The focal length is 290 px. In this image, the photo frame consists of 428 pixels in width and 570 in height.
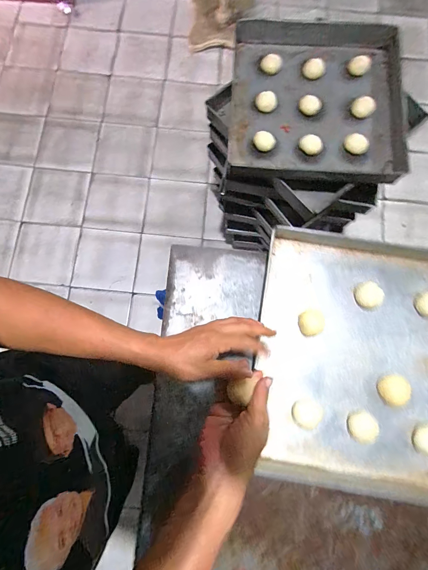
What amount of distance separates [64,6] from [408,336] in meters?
2.356

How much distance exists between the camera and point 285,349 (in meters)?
0.607

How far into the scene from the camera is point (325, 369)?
1.957 ft

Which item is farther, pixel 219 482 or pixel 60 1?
pixel 60 1

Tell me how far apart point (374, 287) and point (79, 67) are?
188.1 centimetres

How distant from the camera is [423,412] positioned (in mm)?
572

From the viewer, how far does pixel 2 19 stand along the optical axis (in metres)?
1.613

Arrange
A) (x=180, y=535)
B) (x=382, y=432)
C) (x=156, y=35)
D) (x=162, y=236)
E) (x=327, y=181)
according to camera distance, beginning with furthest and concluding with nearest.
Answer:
1. (x=156, y=35)
2. (x=162, y=236)
3. (x=327, y=181)
4. (x=382, y=432)
5. (x=180, y=535)

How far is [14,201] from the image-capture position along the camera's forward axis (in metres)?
1.463

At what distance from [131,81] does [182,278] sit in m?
1.528

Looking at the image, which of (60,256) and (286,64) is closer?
(286,64)

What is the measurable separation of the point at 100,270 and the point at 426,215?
1671 millimetres

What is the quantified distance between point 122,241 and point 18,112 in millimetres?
938

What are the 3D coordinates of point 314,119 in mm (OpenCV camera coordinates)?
(283, -464, 804)

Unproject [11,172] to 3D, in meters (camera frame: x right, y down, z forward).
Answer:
(-1.034, -0.576, 1.462)

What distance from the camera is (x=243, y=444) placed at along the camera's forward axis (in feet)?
1.114

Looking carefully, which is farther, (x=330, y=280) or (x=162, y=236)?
(x=162, y=236)

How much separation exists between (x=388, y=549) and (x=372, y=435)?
0.201 metres

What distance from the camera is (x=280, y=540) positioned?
53.6 cm

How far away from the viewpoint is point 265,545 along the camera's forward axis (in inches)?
21.02

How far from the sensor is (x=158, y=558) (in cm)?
29.2

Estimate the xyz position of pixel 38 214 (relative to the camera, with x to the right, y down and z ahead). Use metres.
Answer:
(-0.877, -0.353, 1.432)

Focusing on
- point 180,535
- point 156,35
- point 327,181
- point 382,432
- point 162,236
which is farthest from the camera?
point 156,35
